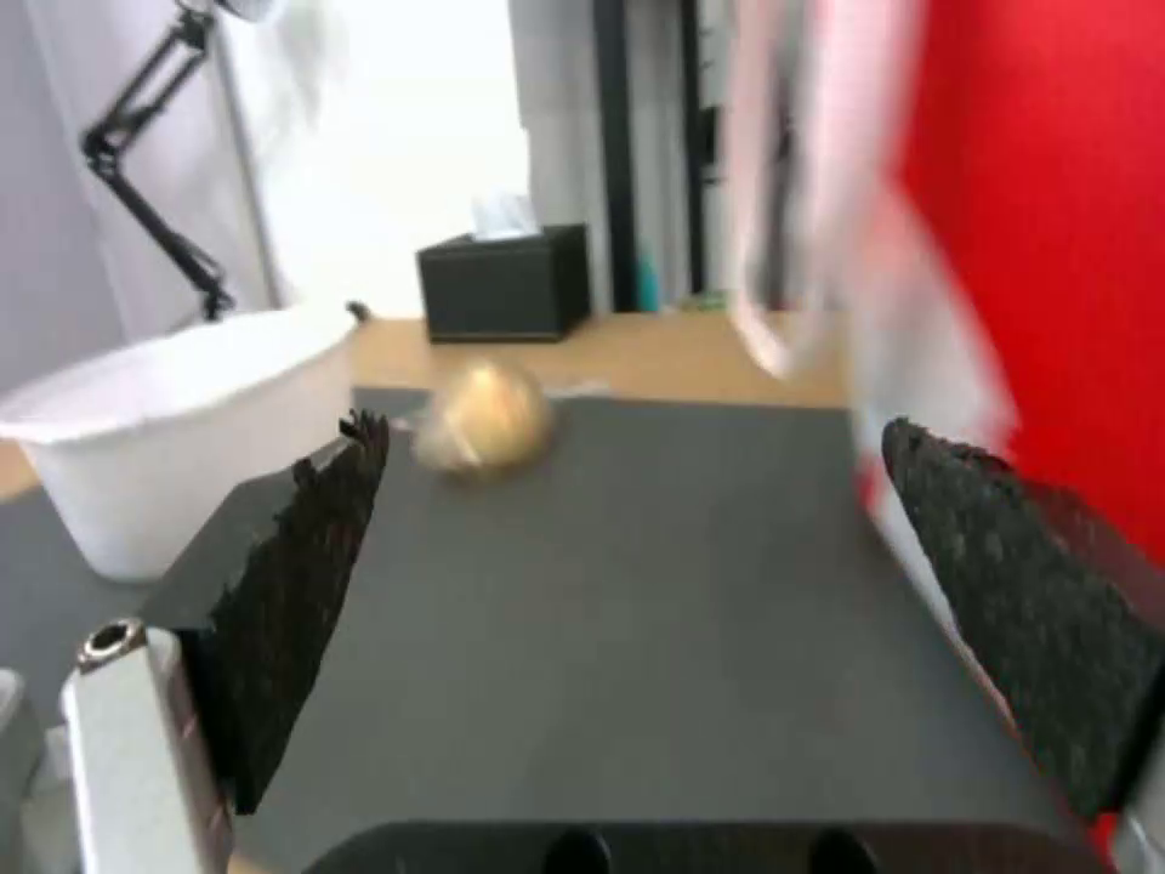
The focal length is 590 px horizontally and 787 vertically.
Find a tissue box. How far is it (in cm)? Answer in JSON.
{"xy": [520, 289], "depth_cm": 74.1}
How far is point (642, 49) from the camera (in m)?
1.217
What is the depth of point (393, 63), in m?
0.860
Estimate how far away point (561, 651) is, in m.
0.312
